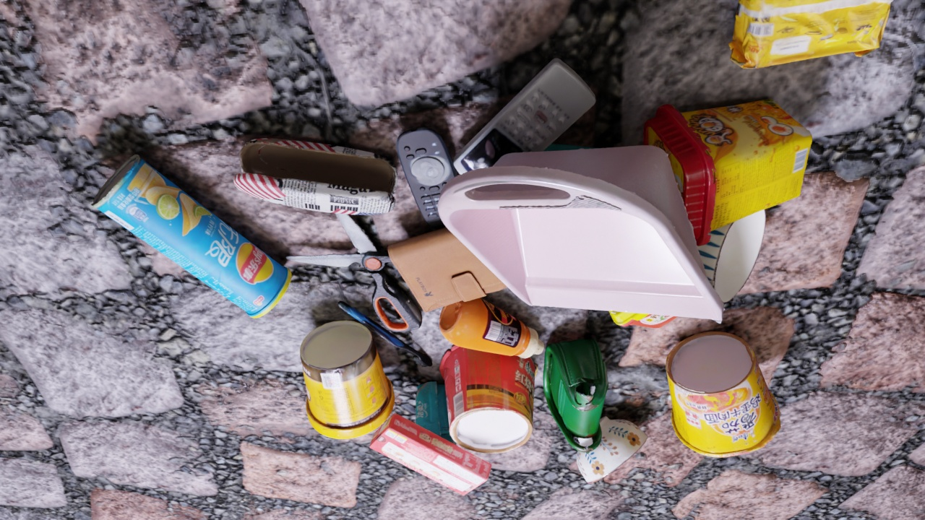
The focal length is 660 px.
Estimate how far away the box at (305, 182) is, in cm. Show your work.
Edge pixels: (235, 176), (394, 200)
Physical size ≈ 16.4 cm
Size in pixels = √((394 - 235)² + (200 - 176)²) = 161 px
Distance from the camera = focal length · physical size / size in pixels = 660 · 16.4 / 161 = 67.2 cm
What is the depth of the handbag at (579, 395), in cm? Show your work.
Edge pixels: (579, 339), (579, 451)
Physical size ≈ 14.8 cm
Size in pixels = 451 - 339 = 112 px
Distance from the camera = focal length · physical size / size in pixels = 660 · 14.8 / 112 = 87.2 cm
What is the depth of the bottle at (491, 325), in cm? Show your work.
Edge pixels: (439, 325), (544, 344)
Physical size ≈ 13.6 cm
Size in pixels = √((544 - 439)² + (344 - 325)²) = 107 px
Distance from the camera = focal length · physical size / size in pixels = 660 · 13.6 / 107 = 83.9 cm
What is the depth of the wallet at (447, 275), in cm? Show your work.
Edge pixels: (388, 247), (506, 287)
Physical size ≈ 14.1 cm
Size in pixels = √((506 - 388)² + (287 - 247)²) = 125 px
Distance from the camera = focal length · physical size / size in pixels = 660 · 14.1 / 125 = 74.4 cm
